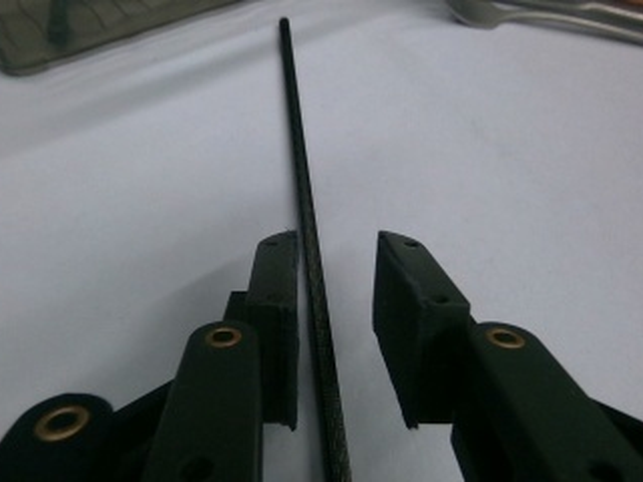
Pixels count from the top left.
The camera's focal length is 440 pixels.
Point x=481, y=362 or point x=280, y=153: which one is farther away from the camera?
a) point x=481, y=362
b) point x=280, y=153
Answer: b
In terms of distance to the camera, which is greater: point x=336, y=235 or point x=159, y=314?
a) point x=336, y=235
b) point x=159, y=314
Answer: a
What's farther from the viewpoint: point x=17, y=209 or point x=1, y=81?
a) point x=1, y=81
b) point x=17, y=209
Answer: a
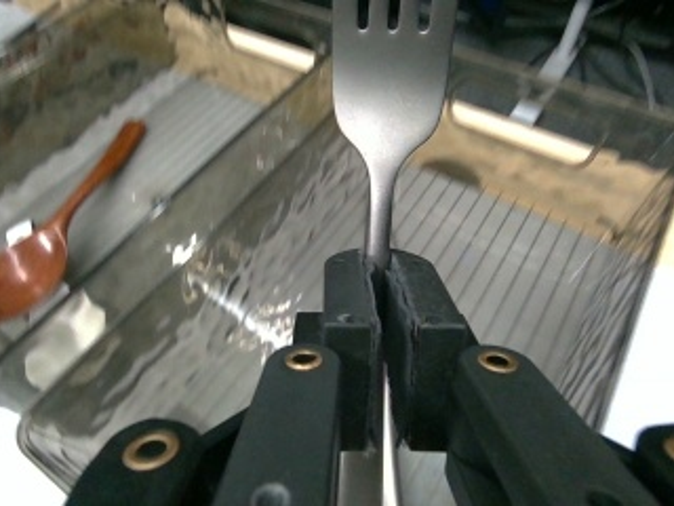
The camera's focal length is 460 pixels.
Point x=239, y=239 or the metal fork seen at x=392, y=64: which one is farther away from the camera?
a) point x=239, y=239
b) the metal fork seen at x=392, y=64
Answer: a
In terms of distance to the camera, which is greater: point x=163, y=41 or point x=274, y=224?
a) point x=274, y=224
b) point x=163, y=41
Answer: b
What's farther from the viewpoint: the red-brown spoon seen at x=41, y=247 or point x=108, y=47?
a) point x=108, y=47
b) the red-brown spoon seen at x=41, y=247
Answer: a
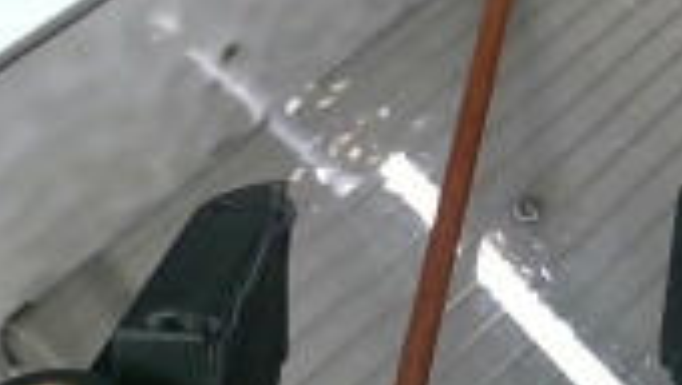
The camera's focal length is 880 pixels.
Point x=347, y=42 or the brown chopstick seen at x=455, y=226: which one is farther away from the camera?
a) point x=347, y=42
b) the brown chopstick seen at x=455, y=226
Answer: a
